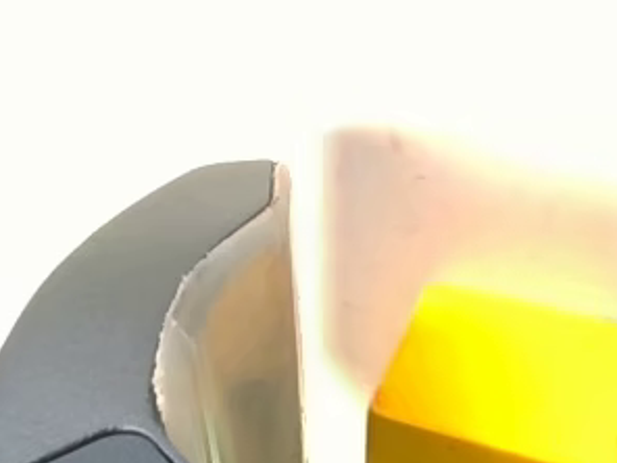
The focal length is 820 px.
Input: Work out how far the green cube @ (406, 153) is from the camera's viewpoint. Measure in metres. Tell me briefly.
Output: I don't see any green cube in this image.
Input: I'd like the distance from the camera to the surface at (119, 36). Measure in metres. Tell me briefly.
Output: Roughly 0.164m from the viewpoint.
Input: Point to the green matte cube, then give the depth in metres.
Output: I can't find the green matte cube in this picture.
